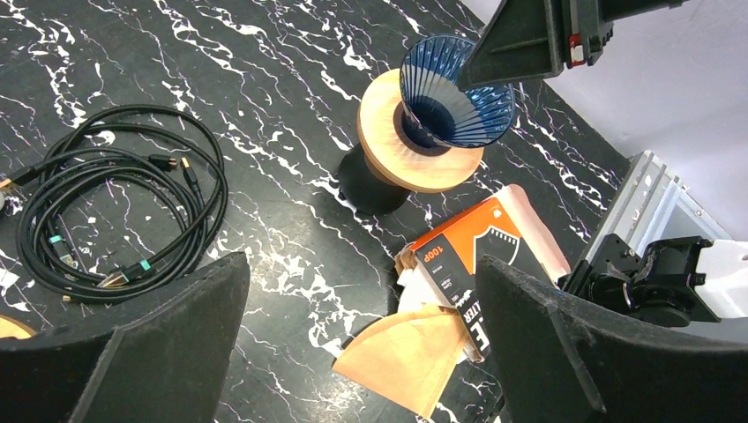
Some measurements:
Is the filter located at (452, 118) found on the right side of the jaws from the camera's view? Format: JSON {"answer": true}
Where along the depth axis is the filter located at (452, 118), counting from the camera? In inches, please. Format: JSON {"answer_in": 13.5}
